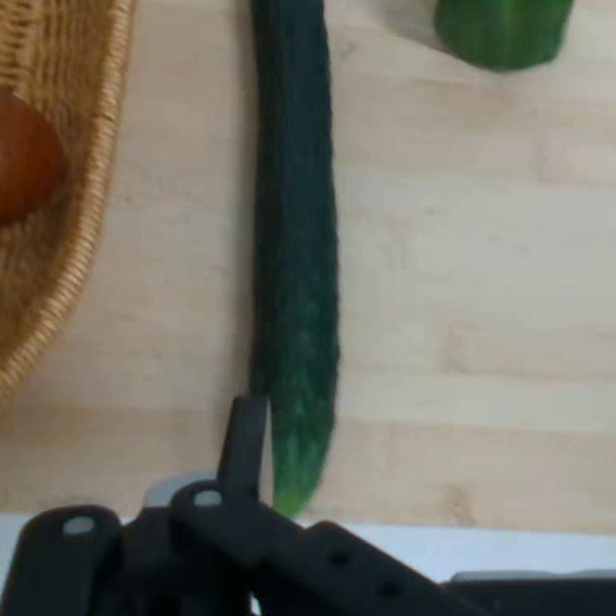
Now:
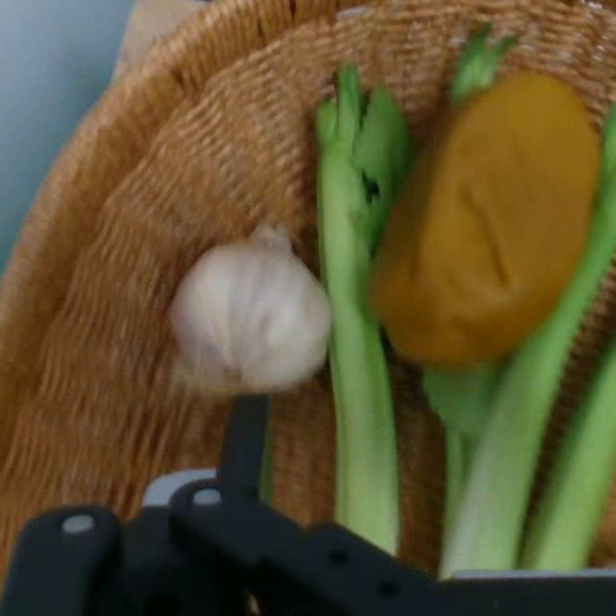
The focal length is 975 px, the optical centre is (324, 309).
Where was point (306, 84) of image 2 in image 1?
out of view
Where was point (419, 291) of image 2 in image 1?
out of view
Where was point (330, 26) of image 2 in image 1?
out of view
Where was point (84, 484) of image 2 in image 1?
out of view
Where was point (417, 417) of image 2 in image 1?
out of view
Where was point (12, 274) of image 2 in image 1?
out of view
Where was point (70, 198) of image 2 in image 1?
out of view
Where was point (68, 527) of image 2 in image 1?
on the gripper
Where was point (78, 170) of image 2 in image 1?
out of view
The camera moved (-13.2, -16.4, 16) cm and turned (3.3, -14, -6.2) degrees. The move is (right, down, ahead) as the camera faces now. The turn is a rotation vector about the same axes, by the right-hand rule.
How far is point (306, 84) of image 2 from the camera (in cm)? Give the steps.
In image 1: out of view, so can't triangulate
Depth by eye ≈ 32.6 cm
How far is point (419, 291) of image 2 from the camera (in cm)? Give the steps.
In image 1: out of view, so can't triangulate
Depth by eye ≈ 27.5 cm
